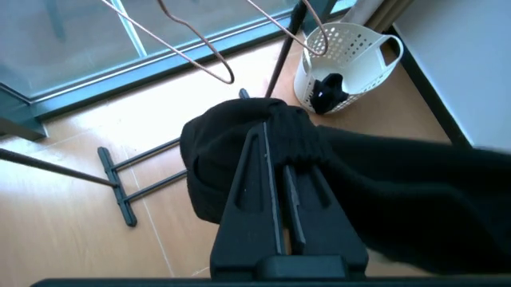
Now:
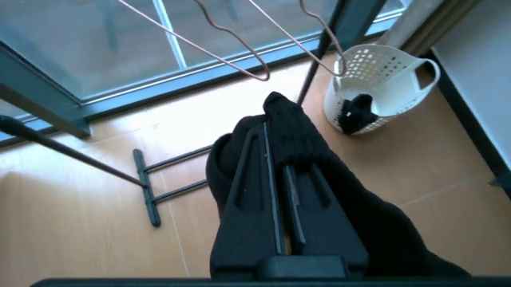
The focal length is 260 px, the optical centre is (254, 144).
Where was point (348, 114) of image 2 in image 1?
[320, 94]
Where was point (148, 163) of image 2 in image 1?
[115, 160]
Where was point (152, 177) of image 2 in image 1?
[122, 175]
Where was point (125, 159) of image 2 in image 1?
[90, 159]
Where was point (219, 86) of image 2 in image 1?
[185, 73]
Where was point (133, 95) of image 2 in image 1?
[91, 88]
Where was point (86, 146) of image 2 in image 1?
[42, 148]
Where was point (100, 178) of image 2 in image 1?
[62, 182]
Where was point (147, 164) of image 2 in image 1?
[115, 162]
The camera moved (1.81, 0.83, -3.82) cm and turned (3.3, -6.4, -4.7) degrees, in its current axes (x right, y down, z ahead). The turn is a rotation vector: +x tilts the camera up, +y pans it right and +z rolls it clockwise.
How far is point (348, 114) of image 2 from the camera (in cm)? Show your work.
In image 1: (320, 94)
Lens distortion: small
Without the rotation = (320, 94) rotated by (-3.3, 6.4, 4.7) degrees = (355, 115)
Shift in x = 355 - 348 = 7 px, too small to triangulate
Depth ≈ 145.0 cm
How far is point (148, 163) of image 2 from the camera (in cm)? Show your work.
In image 1: (115, 160)
Lens distortion: small
Without the rotation = (115, 160) rotated by (-3.3, 6.4, 4.7) degrees = (149, 164)
Shift in x = 149 - 148 = 1 px, too small to triangulate
Depth ≈ 170.6 cm
